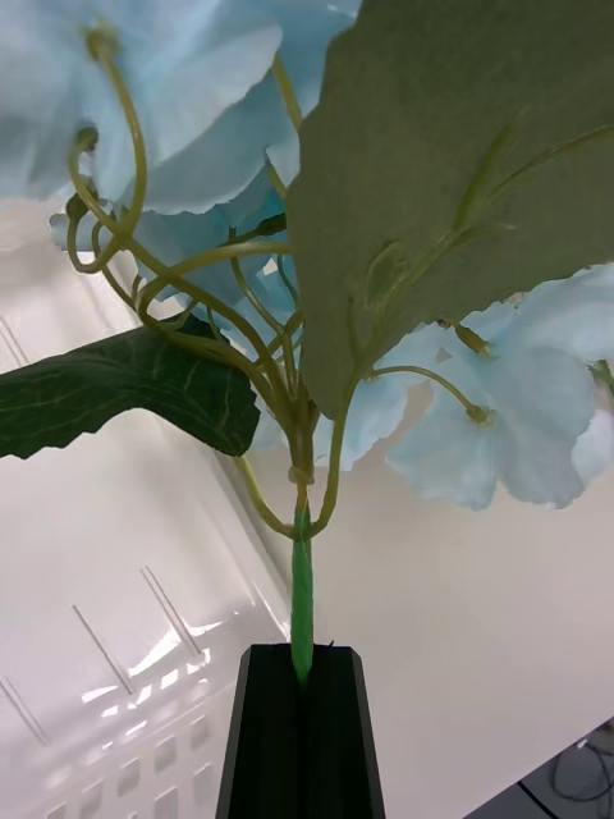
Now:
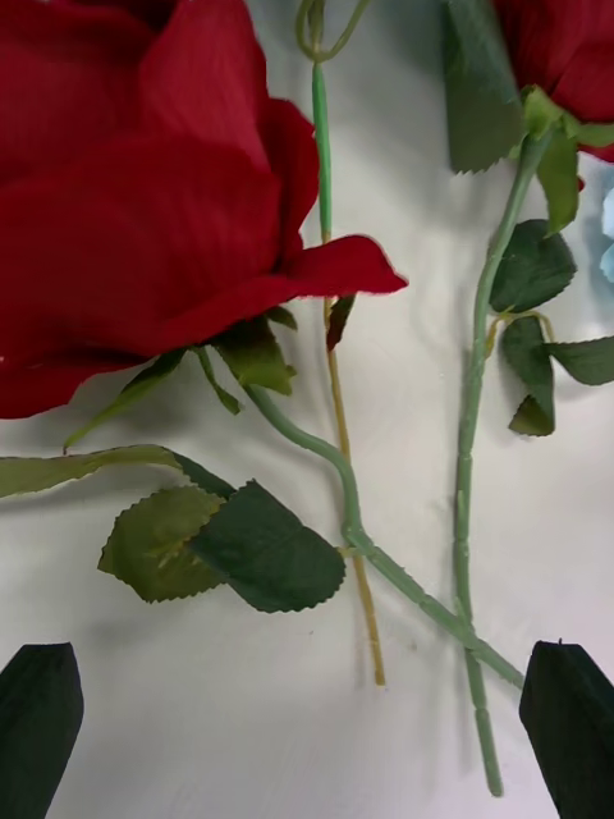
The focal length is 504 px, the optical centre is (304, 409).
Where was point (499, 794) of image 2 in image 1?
out of view
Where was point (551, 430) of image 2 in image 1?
out of view
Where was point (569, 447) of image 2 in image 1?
out of view
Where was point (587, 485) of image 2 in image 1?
out of view
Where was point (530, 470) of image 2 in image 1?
out of view
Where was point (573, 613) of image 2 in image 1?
out of view
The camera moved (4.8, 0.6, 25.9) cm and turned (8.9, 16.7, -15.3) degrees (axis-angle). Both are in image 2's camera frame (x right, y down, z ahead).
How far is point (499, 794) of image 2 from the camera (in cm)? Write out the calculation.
Same point in image 1: out of view, so can't triangulate
Estimated depth ≈ 21.9 cm
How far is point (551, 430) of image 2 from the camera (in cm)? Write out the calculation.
Same point in image 1: out of view, so can't triangulate
Estimated depth ≈ 20.3 cm
